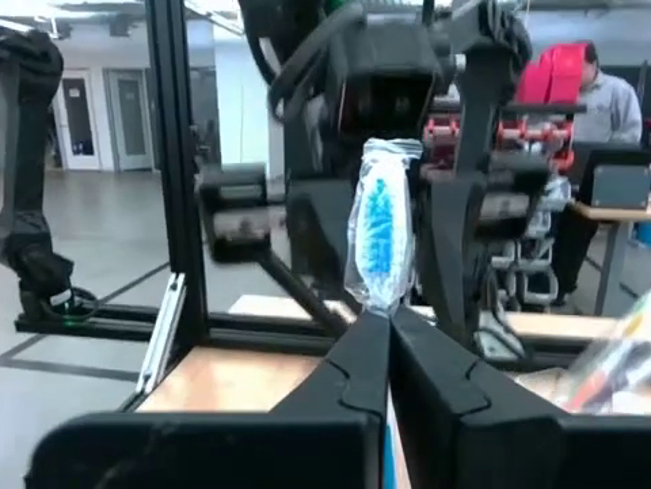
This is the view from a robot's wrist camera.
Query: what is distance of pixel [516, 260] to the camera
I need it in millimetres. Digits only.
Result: 2073
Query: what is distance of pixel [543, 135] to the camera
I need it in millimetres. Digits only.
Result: 1915
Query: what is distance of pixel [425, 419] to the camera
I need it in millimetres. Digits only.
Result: 71
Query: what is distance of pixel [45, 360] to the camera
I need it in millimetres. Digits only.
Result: 2092
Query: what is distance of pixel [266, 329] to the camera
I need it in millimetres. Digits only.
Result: 633
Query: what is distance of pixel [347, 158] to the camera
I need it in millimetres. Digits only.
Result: 226
